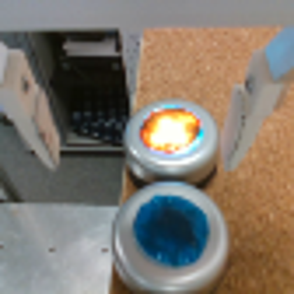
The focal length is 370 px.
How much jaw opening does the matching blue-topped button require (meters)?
0.041
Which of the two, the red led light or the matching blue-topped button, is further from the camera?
red led light
